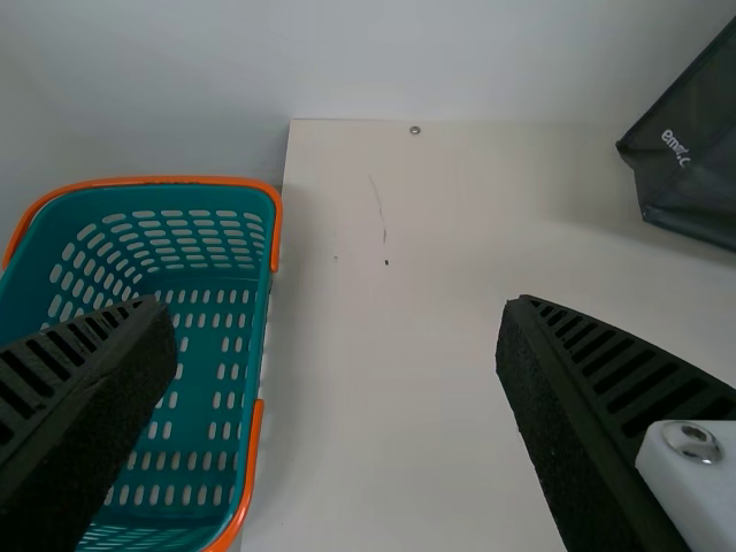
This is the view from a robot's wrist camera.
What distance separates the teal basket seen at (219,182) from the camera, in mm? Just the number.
519
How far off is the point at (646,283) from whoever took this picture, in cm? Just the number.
50.6
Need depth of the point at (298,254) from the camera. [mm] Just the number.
521
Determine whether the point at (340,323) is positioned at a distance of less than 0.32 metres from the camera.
No
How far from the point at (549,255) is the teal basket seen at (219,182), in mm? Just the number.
393
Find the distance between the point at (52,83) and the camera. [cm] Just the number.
56.6
